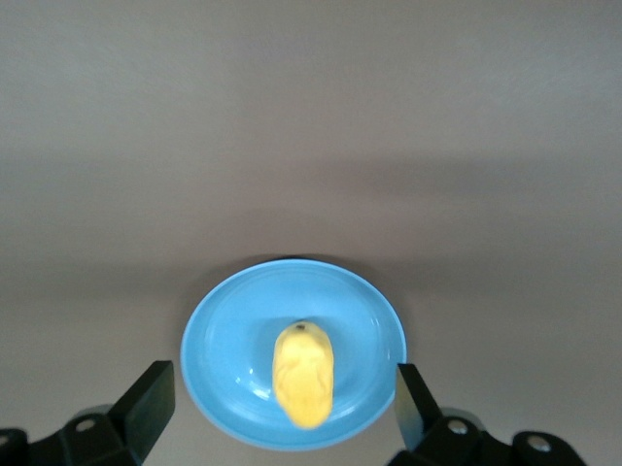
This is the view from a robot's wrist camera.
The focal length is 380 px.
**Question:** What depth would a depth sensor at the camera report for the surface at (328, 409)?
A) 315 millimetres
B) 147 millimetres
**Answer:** A) 315 millimetres

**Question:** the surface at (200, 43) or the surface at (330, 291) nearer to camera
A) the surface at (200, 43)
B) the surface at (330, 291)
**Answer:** A) the surface at (200, 43)

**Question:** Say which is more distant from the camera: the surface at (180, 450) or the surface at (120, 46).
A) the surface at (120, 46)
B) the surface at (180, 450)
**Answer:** B) the surface at (180, 450)

